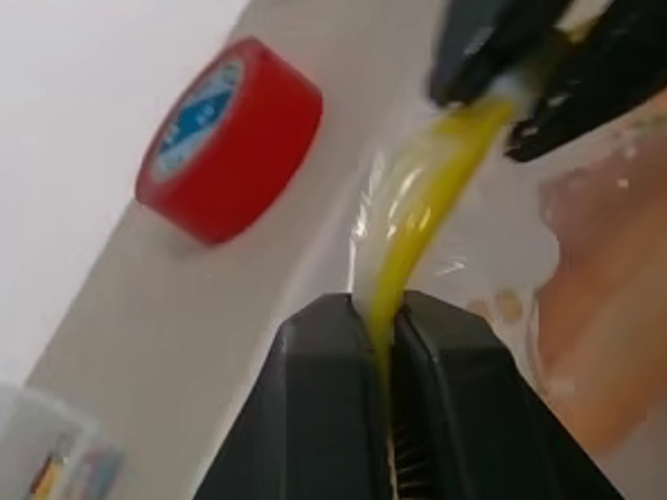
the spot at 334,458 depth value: 6.7 cm
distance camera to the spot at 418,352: 7.8 cm
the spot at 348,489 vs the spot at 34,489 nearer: the spot at 348,489
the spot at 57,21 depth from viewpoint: 75.8 cm
